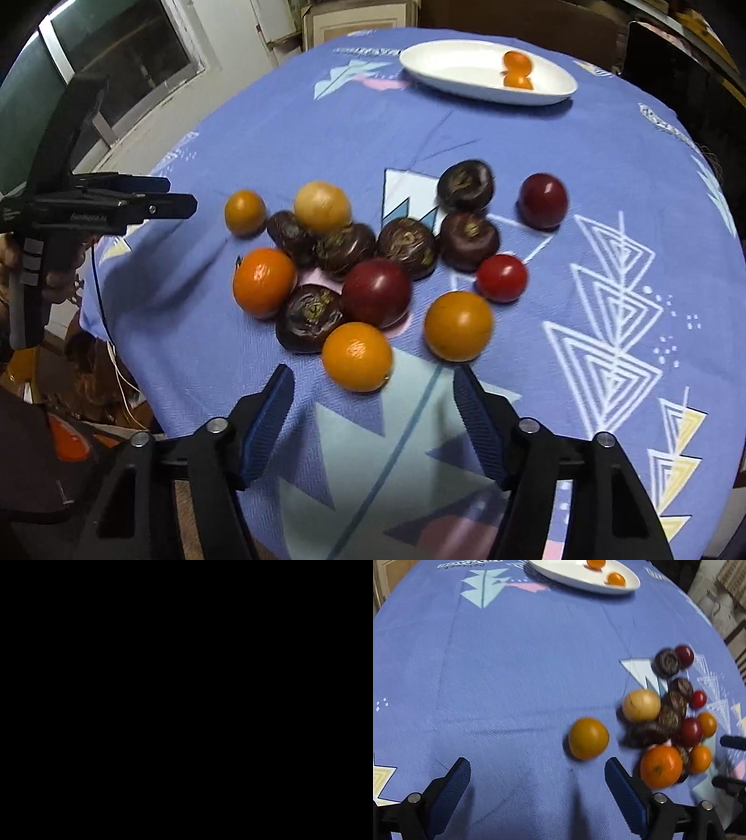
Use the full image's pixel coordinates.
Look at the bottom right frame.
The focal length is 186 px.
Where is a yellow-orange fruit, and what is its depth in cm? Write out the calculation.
Location: (589, 739)
Endpoints: (571, 754), (602, 723)
Size in pixels = sqrt((602 - 571)^2 + (754 - 723)^2) = 44 px
Physical size ≈ 3.7 cm
Distance = focal length * physical size / size in pixels = 186 * 3.7 / 44 = 15.6 cm
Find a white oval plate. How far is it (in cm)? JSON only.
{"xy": [560, 566], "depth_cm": 32.2}
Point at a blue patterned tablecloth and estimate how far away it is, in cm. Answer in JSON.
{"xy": [494, 663], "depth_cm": 20.3}
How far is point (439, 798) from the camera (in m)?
0.07
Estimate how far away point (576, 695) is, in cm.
19.4
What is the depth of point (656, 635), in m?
0.26
